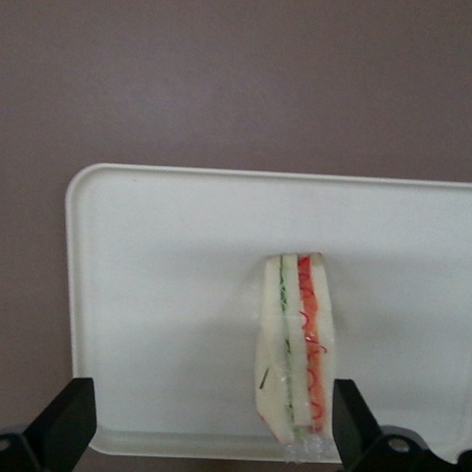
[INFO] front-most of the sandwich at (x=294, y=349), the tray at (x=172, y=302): The sandwich.
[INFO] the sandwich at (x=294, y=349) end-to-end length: 14.8 centimetres.
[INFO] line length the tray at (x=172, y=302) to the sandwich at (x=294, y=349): 11.9 centimetres.
